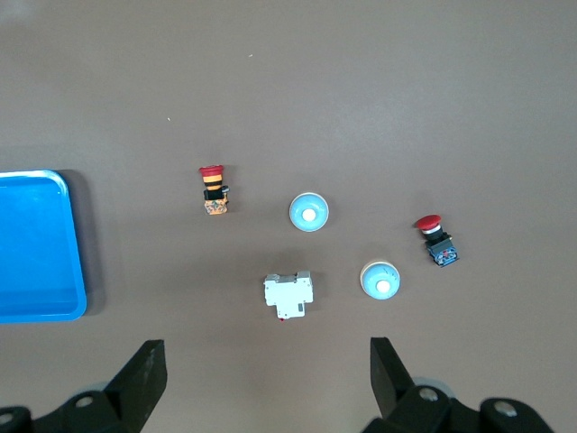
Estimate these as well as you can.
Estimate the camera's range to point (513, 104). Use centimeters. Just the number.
53.0
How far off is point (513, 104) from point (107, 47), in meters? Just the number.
0.645
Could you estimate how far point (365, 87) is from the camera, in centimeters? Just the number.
54.1
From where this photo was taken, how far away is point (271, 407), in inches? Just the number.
25.2
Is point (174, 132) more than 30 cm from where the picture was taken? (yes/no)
Yes.
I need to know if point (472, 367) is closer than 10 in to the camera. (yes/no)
No.
